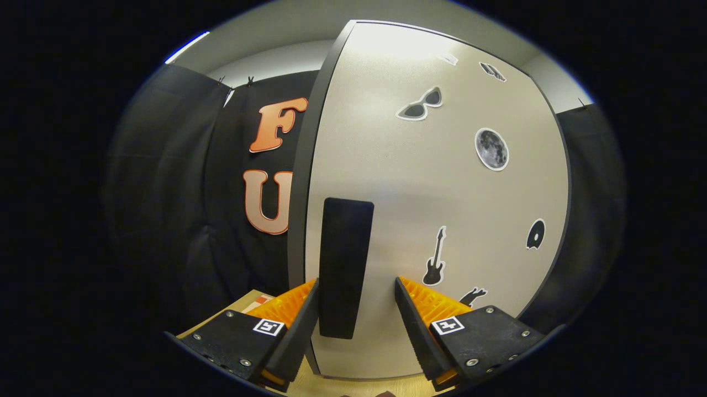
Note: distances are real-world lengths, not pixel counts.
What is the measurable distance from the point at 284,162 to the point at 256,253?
18.80 inches

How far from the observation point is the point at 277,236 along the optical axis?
67.1cm

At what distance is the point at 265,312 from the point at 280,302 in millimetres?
17

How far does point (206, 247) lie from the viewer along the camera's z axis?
0.635 meters

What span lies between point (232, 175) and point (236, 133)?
248 millimetres

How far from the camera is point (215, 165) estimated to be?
665 millimetres

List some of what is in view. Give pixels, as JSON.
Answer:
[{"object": "shoe cabinet door", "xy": [442, 182]}, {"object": "black vertical handle", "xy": [345, 264]}, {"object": "white ceiling", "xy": [286, 33]}]

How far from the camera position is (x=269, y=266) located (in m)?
0.694

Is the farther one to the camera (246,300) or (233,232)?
(233,232)

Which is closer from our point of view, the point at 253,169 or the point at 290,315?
the point at 290,315

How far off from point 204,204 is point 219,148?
33.4cm

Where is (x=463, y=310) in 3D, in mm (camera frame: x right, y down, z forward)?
(64, 74, 78)

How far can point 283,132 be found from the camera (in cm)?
64.9

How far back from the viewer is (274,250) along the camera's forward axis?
679 mm

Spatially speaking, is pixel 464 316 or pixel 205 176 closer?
pixel 464 316

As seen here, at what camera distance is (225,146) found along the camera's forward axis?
67.3 cm

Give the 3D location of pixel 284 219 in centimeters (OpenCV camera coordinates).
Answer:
(-28.5, 6.1, 65.3)

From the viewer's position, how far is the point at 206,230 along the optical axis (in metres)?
0.651
